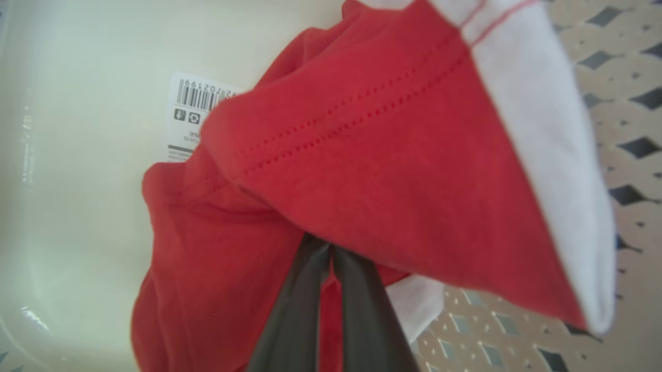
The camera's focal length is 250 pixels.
Query: Estimate the distance from the camera to the barcode label at (x=199, y=111).
A: 20 cm
B: 12 cm
Result: B: 12 cm
Query: What's the range from the camera to pixel (x=54, y=242)?
A: 12 cm
B: 8 cm
C: 5 cm
D: 3 cm
Result: A: 12 cm
Query: what depth is pixel (x=211, y=21) at
A: 12 cm
B: 6 cm
Result: A: 12 cm
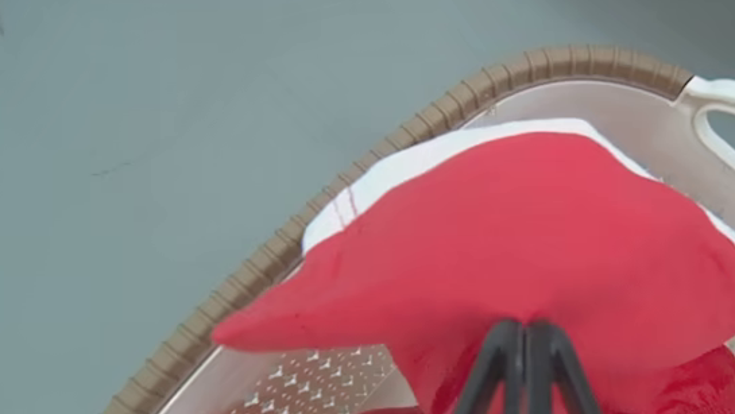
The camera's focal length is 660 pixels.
Query: Estimate the distance from the camera to pixel (x=306, y=157).
A: 14 cm
B: 24 cm
C: 41 cm
Result: C: 41 cm
Query: What's the range from the camera to pixel (x=410, y=20)?
A: 44 cm
B: 132 cm
C: 76 cm
D: 25 cm
Result: A: 44 cm
Query: what depth is pixel (x=8, y=46) at
A: 45 cm
B: 98 cm
C: 66 cm
D: 31 cm
Result: A: 45 cm
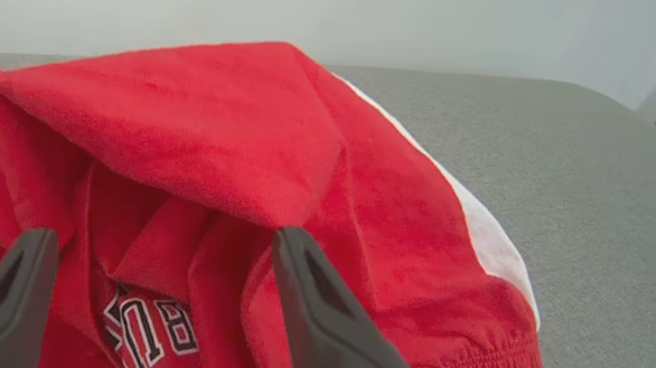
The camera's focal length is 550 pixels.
Query: Estimate the distance from the camera to pixel (x=221, y=289).
A: 44 cm
B: 23 cm
C: 12 cm
Result: C: 12 cm
Query: What's the range from the camera to pixel (x=466, y=122)?
A: 49 cm
B: 143 cm
C: 84 cm
D: 29 cm
Result: A: 49 cm
Query: what depth is pixel (x=155, y=119) at
A: 11 cm
B: 7 cm
Result: A: 11 cm
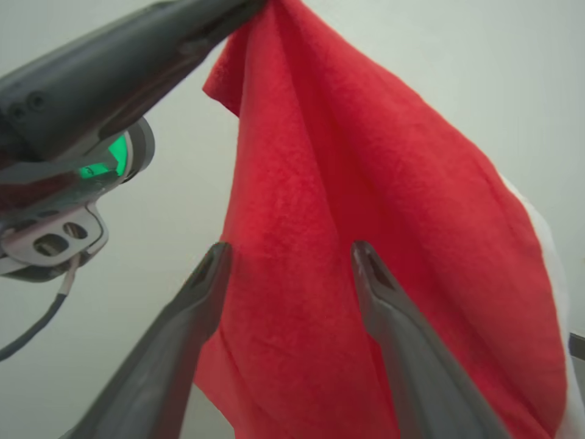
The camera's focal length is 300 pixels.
Query: Estimate the distance from the camera to pixel (x=85, y=292).
A: 28 cm
B: 52 cm
Result: B: 52 cm
Query: What's the range from the camera to pixel (x=52, y=396)?
A: 54 cm
B: 149 cm
C: 89 cm
D: 32 cm
Result: A: 54 cm
Query: what depth is pixel (x=105, y=116) at
A: 20 cm
B: 10 cm
Result: B: 10 cm
